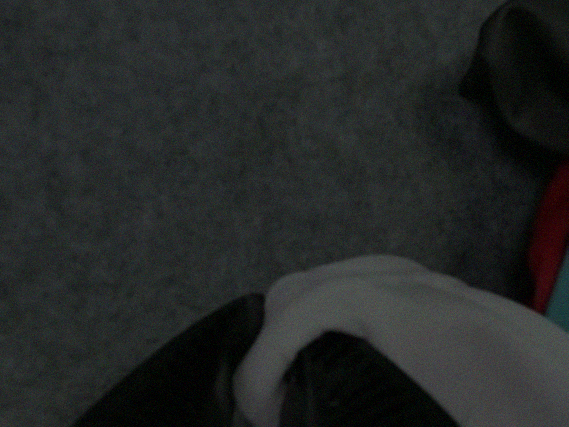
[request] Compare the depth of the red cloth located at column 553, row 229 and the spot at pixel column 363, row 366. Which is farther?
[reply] The red cloth located at column 553, row 229 is farther.
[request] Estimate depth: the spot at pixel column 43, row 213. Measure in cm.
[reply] Somewhere near 16.4 cm.
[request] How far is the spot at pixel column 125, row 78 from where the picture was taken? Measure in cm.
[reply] The spot at pixel column 125, row 78 sits about 17.0 cm away.
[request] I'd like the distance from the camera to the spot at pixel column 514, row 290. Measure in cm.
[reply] Roughly 19.1 cm from the viewpoint.
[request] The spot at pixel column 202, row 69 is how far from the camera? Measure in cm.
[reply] Roughly 17.4 cm.
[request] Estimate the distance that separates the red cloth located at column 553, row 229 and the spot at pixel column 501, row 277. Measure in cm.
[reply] I'd say 3.2 cm.
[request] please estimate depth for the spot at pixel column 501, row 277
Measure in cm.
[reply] Its depth is about 19.0 cm.
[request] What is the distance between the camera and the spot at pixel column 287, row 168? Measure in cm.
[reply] 17.8 cm, roughly.
